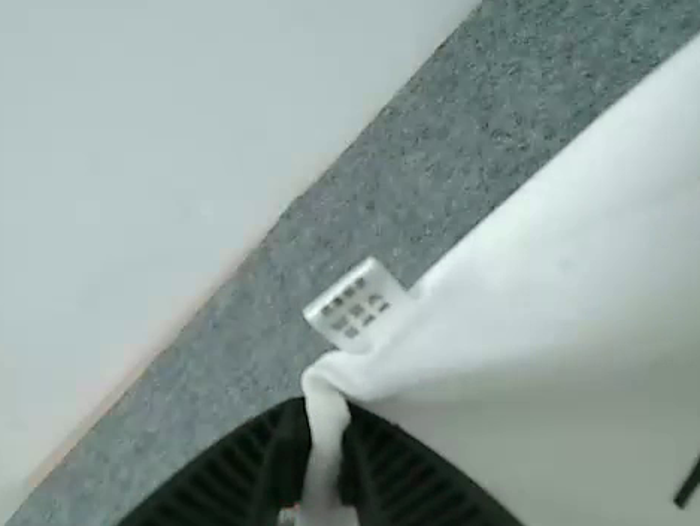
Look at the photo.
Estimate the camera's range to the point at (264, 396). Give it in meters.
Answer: Approximately 0.399 meters.
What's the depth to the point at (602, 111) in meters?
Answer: Approximately 0.312 meters.
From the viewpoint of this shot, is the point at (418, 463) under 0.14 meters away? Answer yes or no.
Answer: Yes.
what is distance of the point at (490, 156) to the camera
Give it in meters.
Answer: Approximately 0.347 meters.
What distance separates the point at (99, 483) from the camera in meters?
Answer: Approximately 0.490 meters.
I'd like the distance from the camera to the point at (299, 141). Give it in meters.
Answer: Approximately 0.417 meters.
